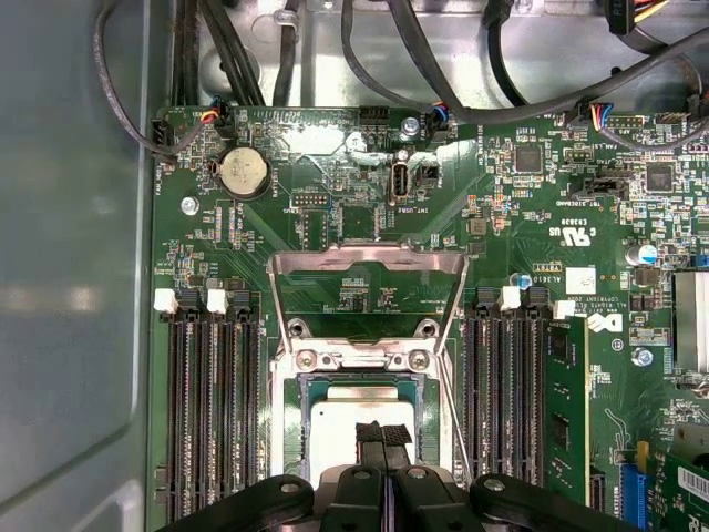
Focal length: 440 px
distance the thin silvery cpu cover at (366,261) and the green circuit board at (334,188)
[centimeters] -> I'd say 3.4 centimeters.
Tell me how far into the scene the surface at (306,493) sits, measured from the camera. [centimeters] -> Approximately 9.7 centimeters.
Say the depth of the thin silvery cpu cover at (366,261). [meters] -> Around 0.187 meters.
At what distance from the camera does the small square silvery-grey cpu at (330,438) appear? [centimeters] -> 17.6 centimeters.
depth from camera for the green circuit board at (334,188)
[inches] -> It's 7.4 inches away.
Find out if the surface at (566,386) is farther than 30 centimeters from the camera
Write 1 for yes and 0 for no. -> 0
